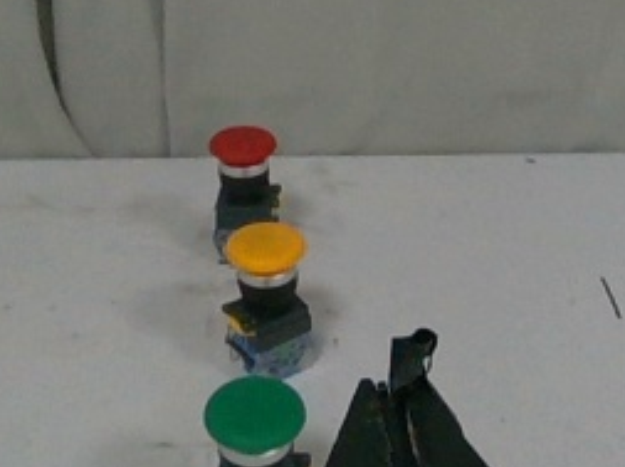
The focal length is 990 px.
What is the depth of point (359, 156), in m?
0.692
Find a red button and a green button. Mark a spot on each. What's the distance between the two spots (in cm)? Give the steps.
Red button: pixel (245, 147), depth ≈ 55.5 cm
Green button: pixel (255, 413), depth ≈ 36.7 cm
Difference across the image ≈ 10.6 cm
Depth difference = 55.5 − 36.7 = 18.8 cm
Straight-line distance = √(difference across the image² + depth difference²) = √(10.6² + 18.8²) = 21.6 cm
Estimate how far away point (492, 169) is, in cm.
67.3
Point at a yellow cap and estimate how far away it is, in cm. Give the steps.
Position in the image: (265, 250)
Opposite edges: (226, 249), (305, 249)
Apparent size = 305 − 226 = 79 px
Actual size ≈ 3.7 cm
Depth = focal length × actual size / apparent size = 990 × 3.7 / 79 = 46.4 cm
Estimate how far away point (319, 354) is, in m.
0.514
